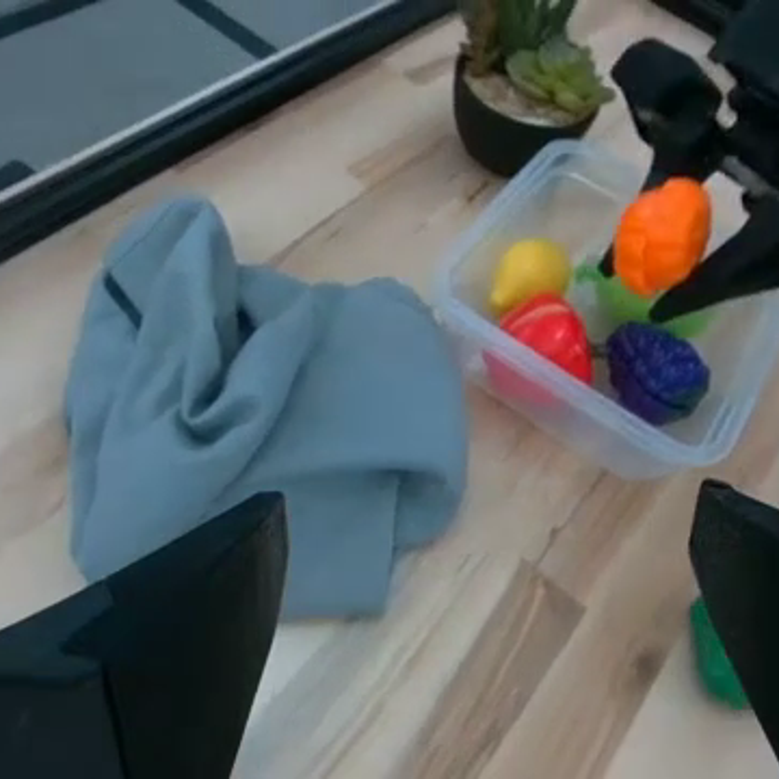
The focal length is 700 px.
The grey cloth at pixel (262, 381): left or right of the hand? left
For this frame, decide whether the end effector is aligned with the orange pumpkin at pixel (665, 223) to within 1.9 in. no
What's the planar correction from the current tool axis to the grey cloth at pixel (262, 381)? 7.6 cm left and 3.9 cm down
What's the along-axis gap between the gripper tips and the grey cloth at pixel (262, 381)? around 18.0 cm
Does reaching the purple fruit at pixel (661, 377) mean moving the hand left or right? right
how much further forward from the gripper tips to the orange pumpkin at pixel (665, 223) around 23.7 cm
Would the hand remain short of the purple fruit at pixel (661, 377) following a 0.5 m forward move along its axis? no
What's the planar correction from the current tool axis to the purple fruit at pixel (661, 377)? 11.5 cm right and 6.1 cm down
